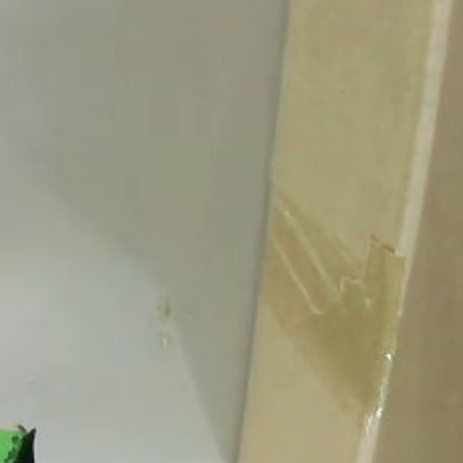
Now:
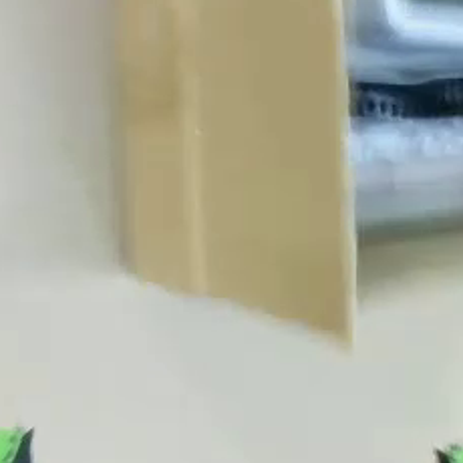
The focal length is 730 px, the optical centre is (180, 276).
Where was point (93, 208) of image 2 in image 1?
[200, 401]
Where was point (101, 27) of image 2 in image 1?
[267, 138]
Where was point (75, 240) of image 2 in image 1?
[165, 439]
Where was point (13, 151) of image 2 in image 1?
[92, 319]
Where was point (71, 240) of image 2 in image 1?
[160, 438]
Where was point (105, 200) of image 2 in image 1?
[220, 391]
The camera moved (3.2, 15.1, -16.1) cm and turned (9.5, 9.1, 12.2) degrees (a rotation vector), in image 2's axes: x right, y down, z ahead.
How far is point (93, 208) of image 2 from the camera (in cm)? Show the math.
Same point in image 1: (200, 401)
Lens distortion: small
Without the rotation = (200, 401) rotated by (-9.5, -9.1, -12.2) degrees = (123, 536)
Shift in y = 536 − 208 = 328 px
Pixels from centre = 536 − 276 = 260 px
Depth = (focal length × move down − pixels from centre × move ahead) / shift = (730 × 15.1 − 260 × (-16.1)) / 328 = (11023 − (-4186)) / 328 = 15209 / 328 = 46.4 cm
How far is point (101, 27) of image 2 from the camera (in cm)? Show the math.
Same point in image 1: (267, 138)
Lens distortion: too large to triangulate
Depth ≈ 44.5 cm
